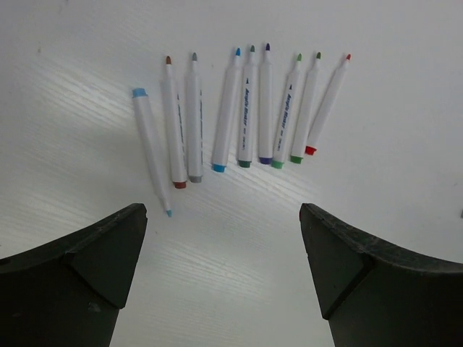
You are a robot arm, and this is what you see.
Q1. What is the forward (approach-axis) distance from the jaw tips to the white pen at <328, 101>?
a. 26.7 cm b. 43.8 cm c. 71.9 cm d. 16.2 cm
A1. d.

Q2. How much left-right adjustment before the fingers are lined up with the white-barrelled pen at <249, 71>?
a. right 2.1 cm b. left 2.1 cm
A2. a.

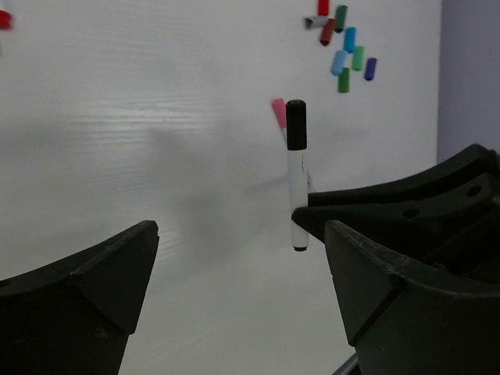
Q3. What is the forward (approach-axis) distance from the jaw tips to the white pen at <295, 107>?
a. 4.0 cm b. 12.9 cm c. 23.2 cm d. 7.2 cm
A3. d.

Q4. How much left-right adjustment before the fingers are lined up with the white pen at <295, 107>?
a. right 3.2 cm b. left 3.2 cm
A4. a.

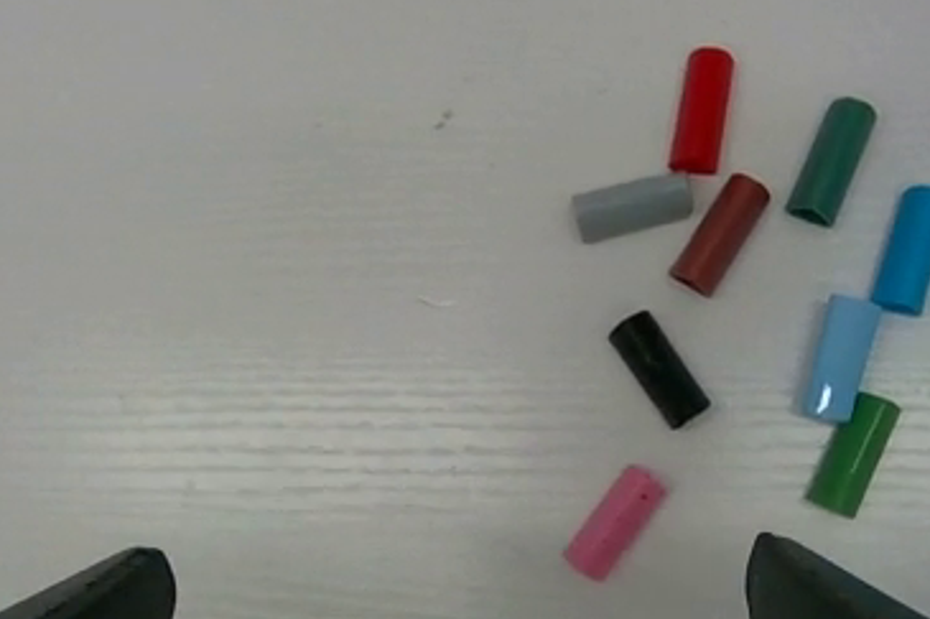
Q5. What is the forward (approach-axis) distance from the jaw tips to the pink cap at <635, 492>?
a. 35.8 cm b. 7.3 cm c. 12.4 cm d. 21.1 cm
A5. b.

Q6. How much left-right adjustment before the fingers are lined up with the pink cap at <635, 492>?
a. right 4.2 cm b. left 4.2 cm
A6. a.

